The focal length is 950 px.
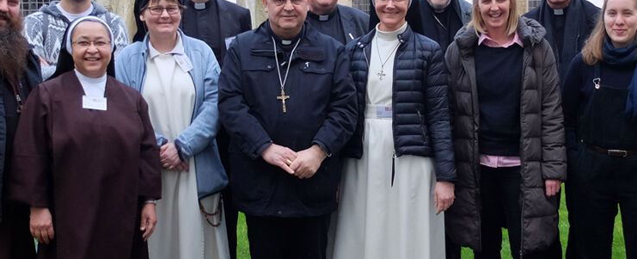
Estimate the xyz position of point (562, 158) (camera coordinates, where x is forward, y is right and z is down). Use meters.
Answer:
(4.06, 1.06, 0.13)

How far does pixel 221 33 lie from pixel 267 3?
1.02 m

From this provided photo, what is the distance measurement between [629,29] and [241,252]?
9.42 feet

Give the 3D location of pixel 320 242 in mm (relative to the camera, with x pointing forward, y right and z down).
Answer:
(4134, 9, 488)

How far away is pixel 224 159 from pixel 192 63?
528 millimetres

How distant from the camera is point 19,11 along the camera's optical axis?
3808 mm

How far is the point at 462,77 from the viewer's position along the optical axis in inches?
162

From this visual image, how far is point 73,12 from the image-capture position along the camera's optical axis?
4.48 metres

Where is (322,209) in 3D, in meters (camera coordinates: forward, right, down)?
(4.03, 0.02, 0.34)

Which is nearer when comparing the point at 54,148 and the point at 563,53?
the point at 54,148

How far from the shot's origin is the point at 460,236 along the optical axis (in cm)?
418

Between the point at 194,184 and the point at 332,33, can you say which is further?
the point at 332,33

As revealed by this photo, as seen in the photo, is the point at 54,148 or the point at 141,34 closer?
the point at 54,148

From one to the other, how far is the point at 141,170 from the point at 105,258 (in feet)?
1.17

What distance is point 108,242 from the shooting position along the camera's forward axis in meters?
3.65

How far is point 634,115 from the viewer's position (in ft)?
12.7

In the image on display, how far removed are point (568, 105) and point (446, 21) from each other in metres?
0.93

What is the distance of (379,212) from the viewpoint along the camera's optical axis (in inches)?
164

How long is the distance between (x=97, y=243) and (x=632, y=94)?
7.32 feet

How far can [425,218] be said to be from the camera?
4.18 metres

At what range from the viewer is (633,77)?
12.9 feet
